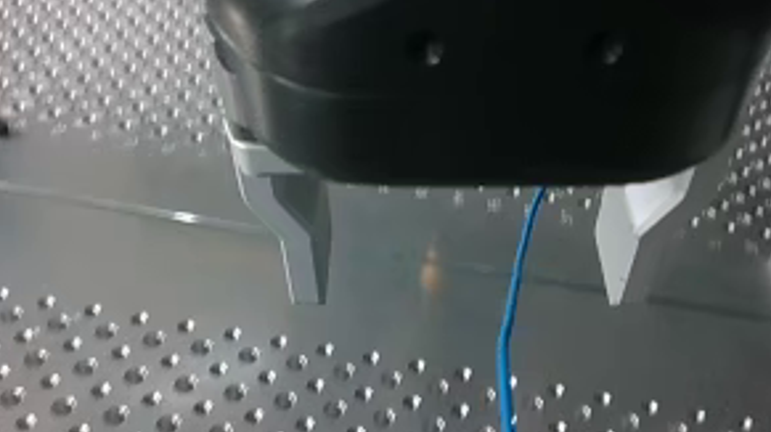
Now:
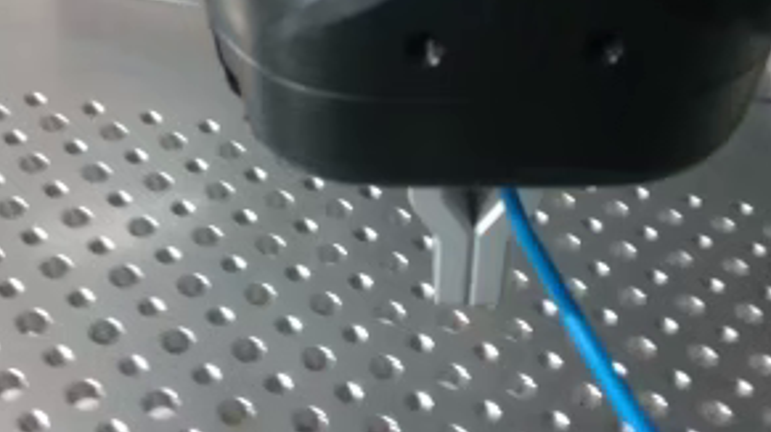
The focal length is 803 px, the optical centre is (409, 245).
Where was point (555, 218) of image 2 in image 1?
[573, 429]
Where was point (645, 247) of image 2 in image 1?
out of view
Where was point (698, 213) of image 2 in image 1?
[703, 427]
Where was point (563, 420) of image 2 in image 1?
out of view
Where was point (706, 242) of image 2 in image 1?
out of view
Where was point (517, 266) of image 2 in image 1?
out of view
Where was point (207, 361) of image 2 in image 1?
out of view
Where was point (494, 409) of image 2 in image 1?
out of view
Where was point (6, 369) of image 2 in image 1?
out of view
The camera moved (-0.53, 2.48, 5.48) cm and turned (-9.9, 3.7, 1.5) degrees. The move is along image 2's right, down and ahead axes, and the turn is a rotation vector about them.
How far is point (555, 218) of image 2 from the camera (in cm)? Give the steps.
In image 1: (573, 429)
Lens distortion: small
Corrected for the turn = (573, 429) rotated by (9.9, -3.7, -1.5) degrees = (519, 282)
Parallax in y = 282 - 218 = 64 px
Pixels from centre = 282 - 245 = 37 px
Depth = (focal length * move down - pixels from centre * move ahead) / parallax = (803 * 2.48 - 37 * 5.48) / 64 = (1991.44 - 202.76) / 64 = 1788.68 / 64 = 27.9 cm
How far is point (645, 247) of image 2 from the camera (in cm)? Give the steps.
In image 1: out of view, so can't triangulate
Depth: about 28.3 cm
